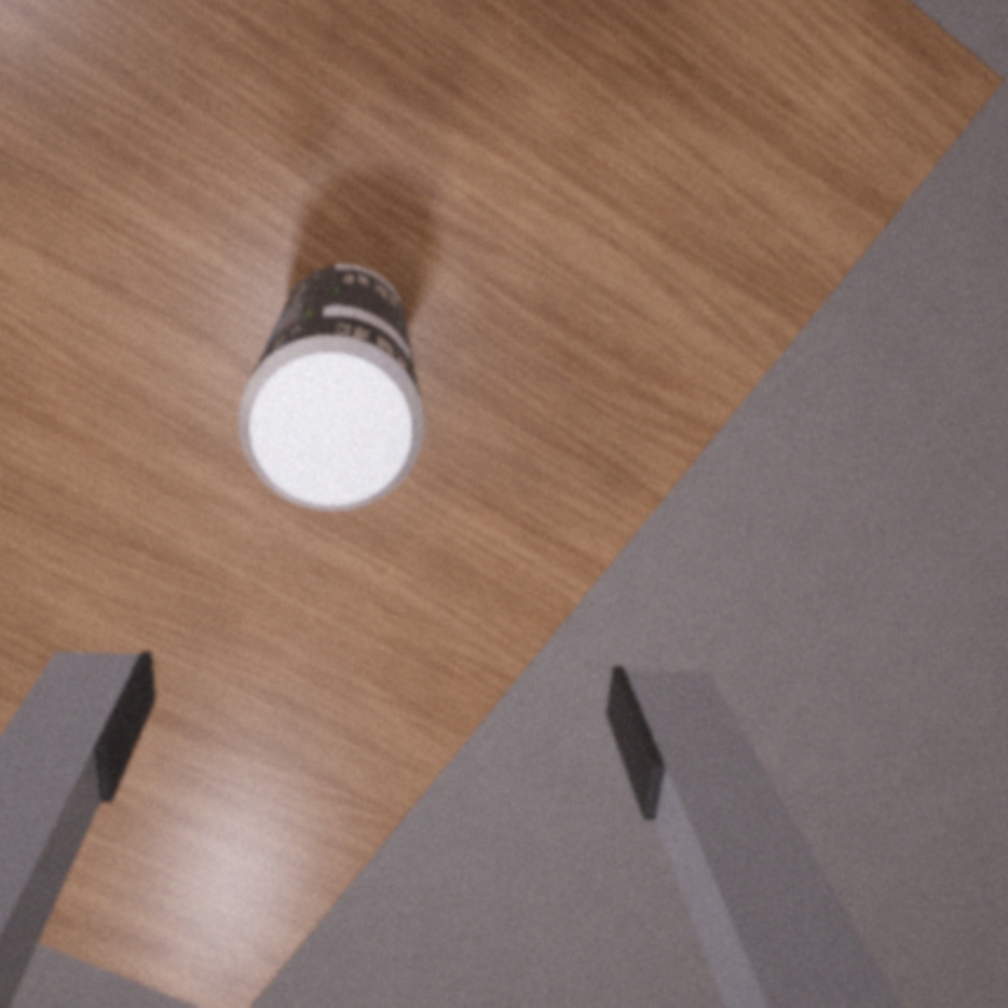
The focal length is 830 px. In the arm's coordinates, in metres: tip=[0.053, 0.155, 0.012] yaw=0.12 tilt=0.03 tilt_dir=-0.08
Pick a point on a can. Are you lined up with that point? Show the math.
Can: at (334, 394)
Going straight down, the gripper lands at: (376, 436)
Gap right in the picture ≈ -0.013 m
Gap up in the picture ≈ 0.012 m
Picture right, in the arm's axes = (cos(yaw), sin(yaw)) = (cos(0.12), sin(0.12)) = (0.993, 0.120)
Picture up, in the arm's axes = (-sin(yaw), cos(yaw)) = (-0.120, 0.993)
Move = gap right × picture right + gap up × picture up = -0.013 × (0.993, 0.120) + 0.012 × (-0.120, 0.993) = (-0.014, 0.010) m
Goal = tip + move = (0.053, 0.155) + (-0.014, 0.010) = (0.039, 0.165) m
Length of the move = √((-0.014)² + 0.010²) = 0.017 m
Lined up (within 0.02 m)? 0.017 < 0.02, so yes
